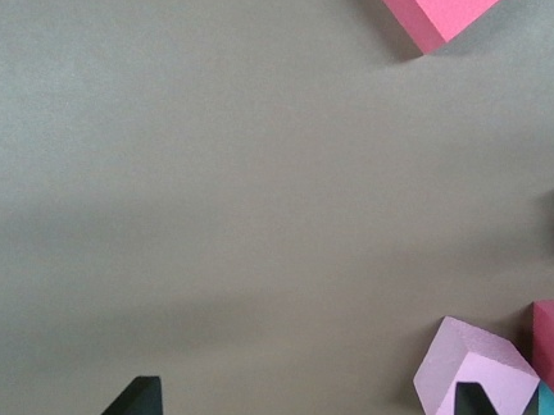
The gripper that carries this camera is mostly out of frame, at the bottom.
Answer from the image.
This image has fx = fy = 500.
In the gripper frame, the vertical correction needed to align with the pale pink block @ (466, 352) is 1.9 in down.
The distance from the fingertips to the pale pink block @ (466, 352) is 8.2 in.
